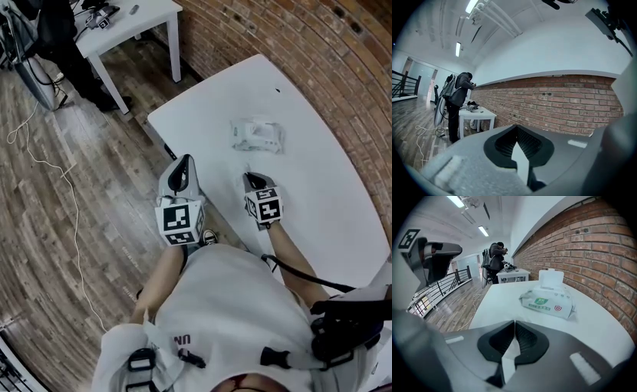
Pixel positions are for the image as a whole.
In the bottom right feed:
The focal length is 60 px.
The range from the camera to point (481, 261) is 365 centimetres.
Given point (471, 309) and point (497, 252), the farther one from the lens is point (471, 309).
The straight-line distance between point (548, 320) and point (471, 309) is 161 centimetres.
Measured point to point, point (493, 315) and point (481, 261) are 493 centimetres apart.
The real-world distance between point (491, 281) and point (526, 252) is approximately 271 centimetres.
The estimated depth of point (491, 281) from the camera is 324 centimetres.
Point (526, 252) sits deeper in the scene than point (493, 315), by 97 centimetres.
